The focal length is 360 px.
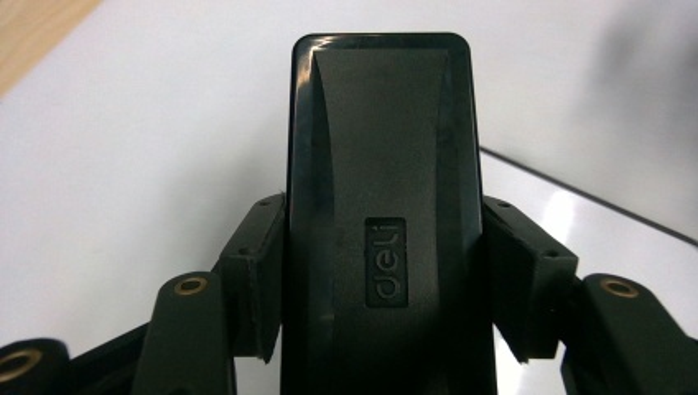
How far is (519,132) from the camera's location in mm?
214

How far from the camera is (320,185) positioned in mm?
80

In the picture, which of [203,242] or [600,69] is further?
[600,69]

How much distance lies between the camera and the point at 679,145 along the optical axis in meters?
0.212

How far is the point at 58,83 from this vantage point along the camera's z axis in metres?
0.223

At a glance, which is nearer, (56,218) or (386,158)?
(386,158)

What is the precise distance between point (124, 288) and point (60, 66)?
155 mm

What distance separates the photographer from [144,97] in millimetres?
221

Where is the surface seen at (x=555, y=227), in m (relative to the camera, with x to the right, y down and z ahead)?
(0.110, 0.016, 0.189)

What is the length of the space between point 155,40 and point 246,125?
93 mm

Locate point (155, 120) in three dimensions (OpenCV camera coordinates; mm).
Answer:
(-117, -47, 215)

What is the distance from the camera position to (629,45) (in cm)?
23.7

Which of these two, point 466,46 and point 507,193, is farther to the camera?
point 507,193

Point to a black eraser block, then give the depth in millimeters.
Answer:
(382, 204), 80 millimeters

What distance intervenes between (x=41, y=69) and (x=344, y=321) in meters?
0.270

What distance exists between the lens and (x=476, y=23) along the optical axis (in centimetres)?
24.3

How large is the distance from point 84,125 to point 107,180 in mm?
41

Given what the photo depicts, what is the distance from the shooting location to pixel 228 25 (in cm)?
24.1
